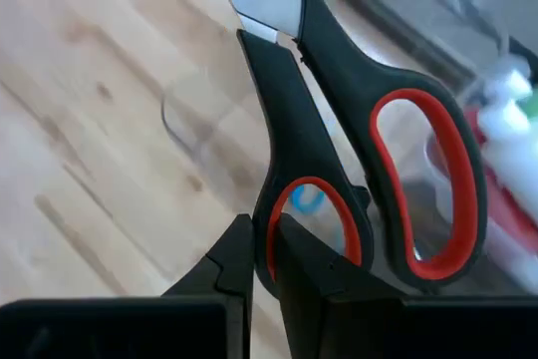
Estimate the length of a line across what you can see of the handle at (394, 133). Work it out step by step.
True span ≈ 3.4 cm
Edges: (356, 150), (458, 106)
Span in pixels = √((458 − 356)² + (150 − 106)²) = 111 px
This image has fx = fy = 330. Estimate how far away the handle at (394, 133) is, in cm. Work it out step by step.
Distance from the camera = focal length × true span ÷ span in pixels = 330 × 3.4 ÷ 111 = 10.1 cm
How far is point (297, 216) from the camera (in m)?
0.325
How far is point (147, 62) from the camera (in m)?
0.363
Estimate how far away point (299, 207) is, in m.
0.327
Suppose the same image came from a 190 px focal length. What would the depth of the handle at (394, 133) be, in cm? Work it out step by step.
Distance from the camera = focal length × true span ÷ span in pixels = 190 × 3.4 ÷ 111 = 5.8 cm
